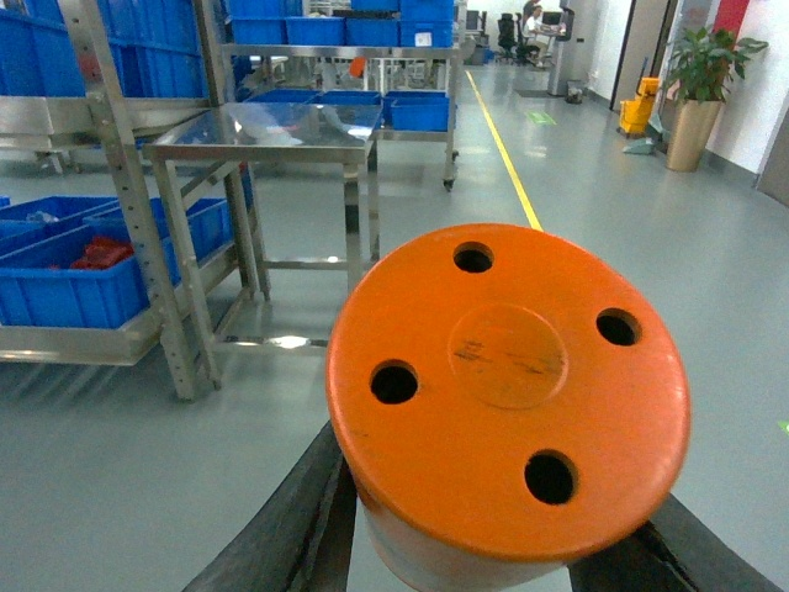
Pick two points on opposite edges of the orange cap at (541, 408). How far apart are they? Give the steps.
Actual span ≈ 5.0 cm
Opposite edges: (337, 321), (679, 467)
Span in the image = √((679 - 337)² + (467 - 321)²) = 372 px
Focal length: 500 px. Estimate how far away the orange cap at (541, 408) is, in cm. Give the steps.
Depth = focal length · actual span / span in the image = 500 · 5.0 / 372 = 6.7 cm
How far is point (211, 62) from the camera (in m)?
1.612
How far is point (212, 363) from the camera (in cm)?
156.4
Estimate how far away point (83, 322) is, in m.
1.280
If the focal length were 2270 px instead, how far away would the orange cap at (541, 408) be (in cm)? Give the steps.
Depth = focal length · actual span / span in the image = 2270 · 5.0 / 372 = 30.5 cm
